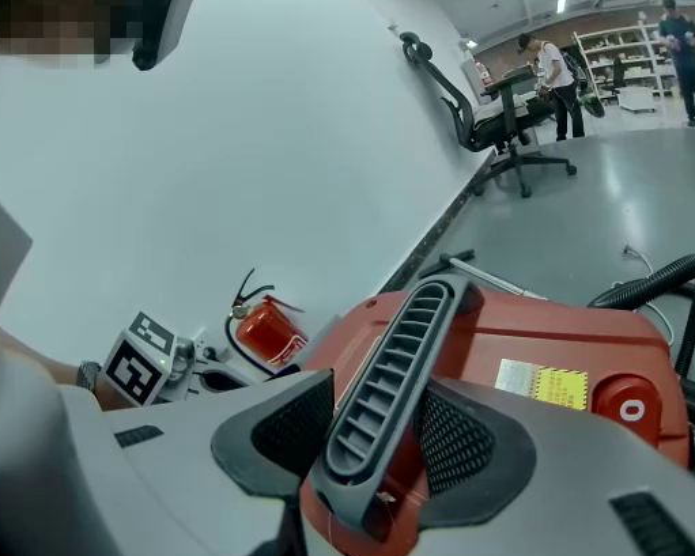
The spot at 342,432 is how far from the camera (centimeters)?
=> 8.7
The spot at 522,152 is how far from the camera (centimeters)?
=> 93.6
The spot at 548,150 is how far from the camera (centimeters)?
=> 100.7
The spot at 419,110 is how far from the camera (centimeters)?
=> 92.6
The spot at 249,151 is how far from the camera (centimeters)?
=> 54.1
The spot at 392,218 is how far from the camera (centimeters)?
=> 85.4
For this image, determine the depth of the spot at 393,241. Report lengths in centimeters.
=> 86.9
